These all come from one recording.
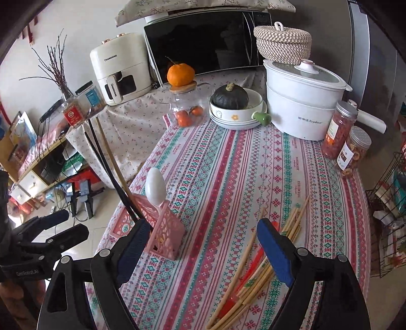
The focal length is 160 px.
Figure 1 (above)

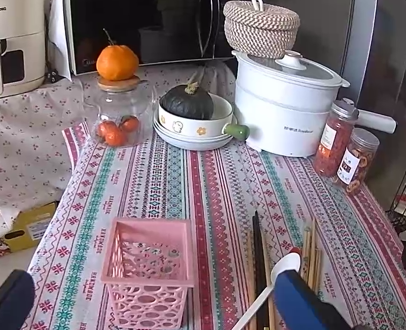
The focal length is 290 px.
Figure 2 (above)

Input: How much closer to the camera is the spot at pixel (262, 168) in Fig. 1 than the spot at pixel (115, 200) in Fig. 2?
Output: 0.091 meters
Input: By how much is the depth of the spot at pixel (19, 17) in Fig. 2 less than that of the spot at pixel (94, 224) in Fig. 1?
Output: 0.225 meters
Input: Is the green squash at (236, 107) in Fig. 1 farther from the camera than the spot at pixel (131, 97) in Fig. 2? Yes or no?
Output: no
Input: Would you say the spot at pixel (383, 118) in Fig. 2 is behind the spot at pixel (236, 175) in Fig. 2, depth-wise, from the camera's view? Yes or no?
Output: yes
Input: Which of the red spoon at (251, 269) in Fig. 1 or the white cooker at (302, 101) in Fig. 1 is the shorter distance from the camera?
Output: the red spoon
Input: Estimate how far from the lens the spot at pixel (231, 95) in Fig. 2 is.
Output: 0.852 meters
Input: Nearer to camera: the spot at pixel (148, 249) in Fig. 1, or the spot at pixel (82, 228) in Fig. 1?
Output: the spot at pixel (82, 228) in Fig. 1
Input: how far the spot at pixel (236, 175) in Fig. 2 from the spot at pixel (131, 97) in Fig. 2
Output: 0.248 meters
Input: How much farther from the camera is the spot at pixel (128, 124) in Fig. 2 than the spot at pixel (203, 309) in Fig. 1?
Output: 0.403 meters
